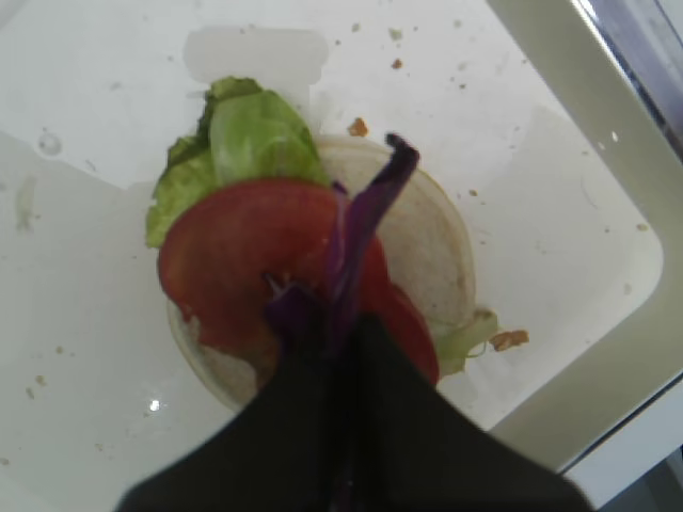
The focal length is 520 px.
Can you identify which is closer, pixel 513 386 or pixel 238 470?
pixel 238 470

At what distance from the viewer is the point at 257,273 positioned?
13.3 cm

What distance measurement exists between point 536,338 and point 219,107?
0.430ft

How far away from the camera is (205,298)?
0.443 feet

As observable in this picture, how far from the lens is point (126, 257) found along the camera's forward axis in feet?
0.516

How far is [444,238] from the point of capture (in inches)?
6.21

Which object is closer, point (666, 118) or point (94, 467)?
point (666, 118)

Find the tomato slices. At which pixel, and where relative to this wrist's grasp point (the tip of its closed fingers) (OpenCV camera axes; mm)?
(239, 257), offset (-27, -21, 10)

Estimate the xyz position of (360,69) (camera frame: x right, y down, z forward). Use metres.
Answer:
(0.005, -0.046, 0.149)

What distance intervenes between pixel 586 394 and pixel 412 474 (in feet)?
0.481

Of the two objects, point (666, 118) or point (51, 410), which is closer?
point (666, 118)

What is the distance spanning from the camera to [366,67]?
14.9 cm

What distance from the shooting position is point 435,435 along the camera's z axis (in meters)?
0.069

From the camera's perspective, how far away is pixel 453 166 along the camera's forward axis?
6.34 inches

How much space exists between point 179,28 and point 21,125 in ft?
0.165

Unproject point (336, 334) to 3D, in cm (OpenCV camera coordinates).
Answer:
(-0.1, 2.1, 10.6)

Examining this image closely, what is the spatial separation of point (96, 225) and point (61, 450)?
0.264 feet

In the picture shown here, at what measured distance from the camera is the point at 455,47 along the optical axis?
0.494 ft
